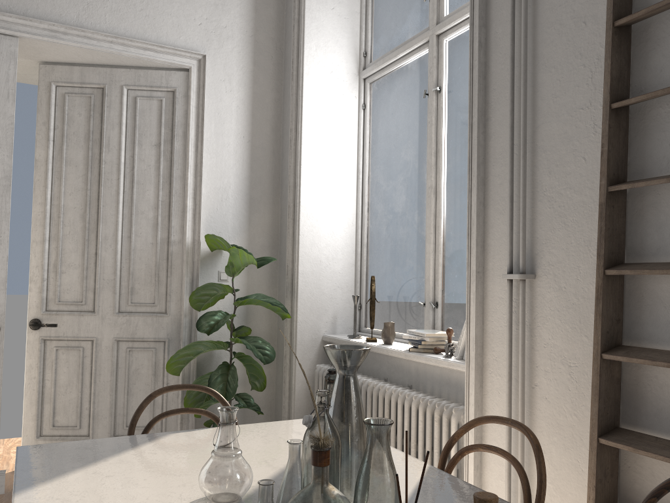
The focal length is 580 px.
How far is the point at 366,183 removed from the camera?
14.0ft

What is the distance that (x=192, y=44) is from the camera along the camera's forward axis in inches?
163

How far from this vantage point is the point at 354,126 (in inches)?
171

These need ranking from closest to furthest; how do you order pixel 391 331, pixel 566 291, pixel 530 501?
pixel 530 501
pixel 566 291
pixel 391 331

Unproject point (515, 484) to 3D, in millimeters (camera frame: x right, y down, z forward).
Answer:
(686, 866, 2208)

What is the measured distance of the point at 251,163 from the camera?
14.2 ft

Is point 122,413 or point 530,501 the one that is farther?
point 122,413

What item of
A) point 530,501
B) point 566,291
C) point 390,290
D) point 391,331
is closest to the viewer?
point 530,501

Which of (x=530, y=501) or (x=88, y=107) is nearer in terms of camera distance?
(x=530, y=501)

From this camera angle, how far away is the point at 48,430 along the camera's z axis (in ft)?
13.1

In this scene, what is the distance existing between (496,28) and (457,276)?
1.42m

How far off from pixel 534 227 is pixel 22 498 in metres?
1.83

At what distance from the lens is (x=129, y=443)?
1894 mm

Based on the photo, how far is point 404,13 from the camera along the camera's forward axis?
3944mm

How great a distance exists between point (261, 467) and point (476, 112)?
1681 mm

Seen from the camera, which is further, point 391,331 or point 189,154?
point 189,154

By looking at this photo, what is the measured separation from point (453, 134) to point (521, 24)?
1.22 m

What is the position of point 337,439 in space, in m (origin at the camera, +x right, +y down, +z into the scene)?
(0.01, 0.39, 1.24)

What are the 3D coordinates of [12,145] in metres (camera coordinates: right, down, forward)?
(-2.01, -0.70, 3.62)

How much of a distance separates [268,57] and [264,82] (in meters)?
0.20

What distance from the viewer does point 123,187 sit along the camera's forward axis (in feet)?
13.4

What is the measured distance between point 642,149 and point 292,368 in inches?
111

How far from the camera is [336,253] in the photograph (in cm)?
423
